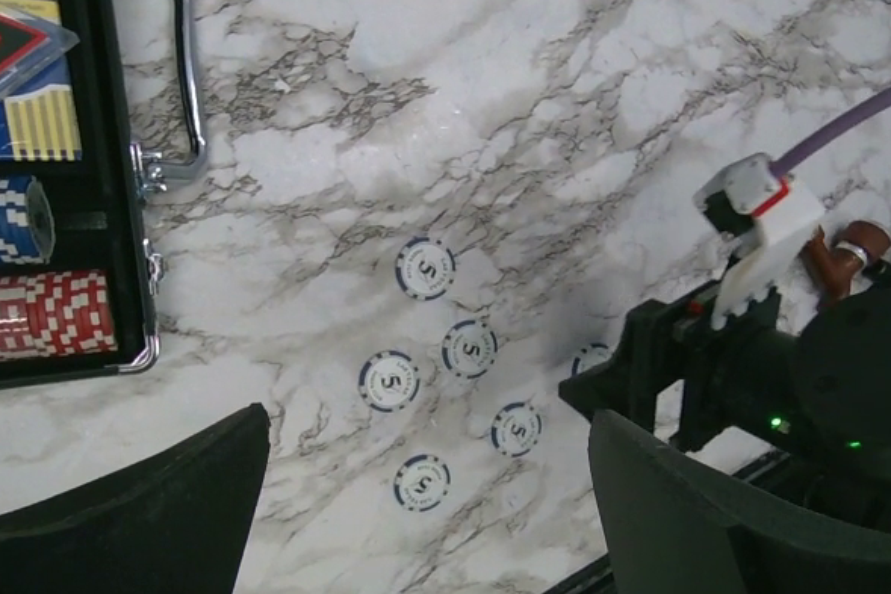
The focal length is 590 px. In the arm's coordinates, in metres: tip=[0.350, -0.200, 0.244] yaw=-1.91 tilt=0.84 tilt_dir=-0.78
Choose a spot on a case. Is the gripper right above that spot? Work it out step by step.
Case: pixel (102, 185)
Going straight down, the gripper lands at: (278, 337)
Error right in the picture ≈ -0.084 m
Error up in the picture ≈ 0.079 m
Picture right, in the arm's axes = (cos(yaw), sin(yaw)) = (cos(-1.91), sin(-1.91)) = (-0.333, -0.943)
Picture up, in the arm's axes = (-sin(yaw), cos(yaw)) = (0.943, -0.333)
Move = error right × picture right + error up × picture up = -0.084 × (-0.333, -0.943) + 0.079 × (0.943, -0.333) = (0.102, 0.053) m
Goal = tip + move = (0.350, -0.200) + (0.102, 0.053) = (0.452, -0.147) m
Distance to move = √(0.102² + 0.053²) = 0.115 m
Lined up (within 0.02 m)? 0.115 ≥ 0.02, so no
